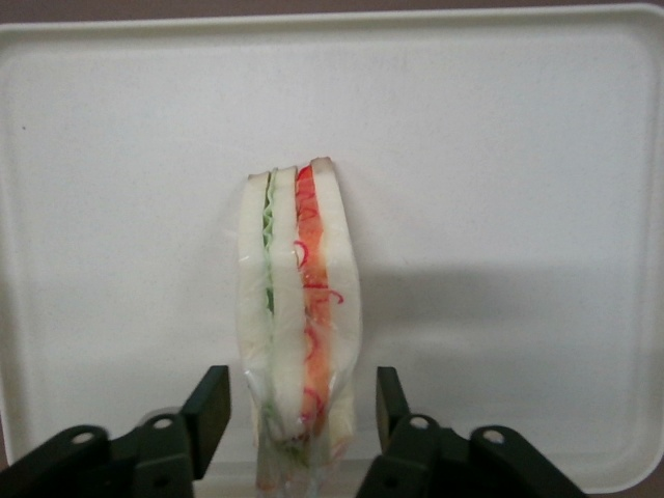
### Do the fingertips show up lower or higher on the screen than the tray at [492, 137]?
lower

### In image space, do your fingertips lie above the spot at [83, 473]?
yes

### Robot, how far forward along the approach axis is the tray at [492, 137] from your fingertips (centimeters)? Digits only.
7.2

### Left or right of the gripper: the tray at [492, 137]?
right

